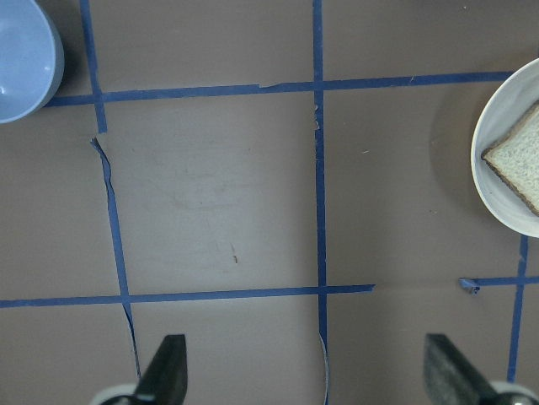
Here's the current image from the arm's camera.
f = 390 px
tool tip to the bread at (x=511, y=156), distance please Answer: about 37.2 cm
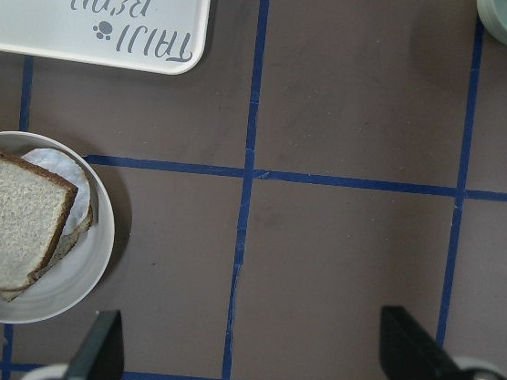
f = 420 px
tool tip to the bread at (x=13, y=206), distance please Answer: about 33.5 cm
